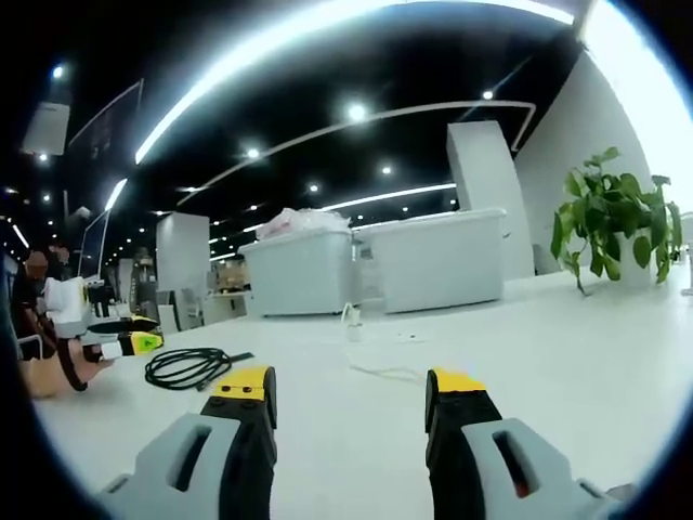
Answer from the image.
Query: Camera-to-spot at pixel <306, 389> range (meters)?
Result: 0.23 m.
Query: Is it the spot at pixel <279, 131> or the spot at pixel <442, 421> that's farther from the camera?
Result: The spot at pixel <279, 131>.
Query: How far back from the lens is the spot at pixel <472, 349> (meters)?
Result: 0.27 m.
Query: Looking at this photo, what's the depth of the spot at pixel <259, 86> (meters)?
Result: 1.86 m.
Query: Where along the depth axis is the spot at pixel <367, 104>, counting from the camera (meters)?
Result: 2.46 m.
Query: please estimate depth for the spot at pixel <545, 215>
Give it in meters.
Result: 2.62 m.
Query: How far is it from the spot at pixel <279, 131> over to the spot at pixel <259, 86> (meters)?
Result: 0.92 m.
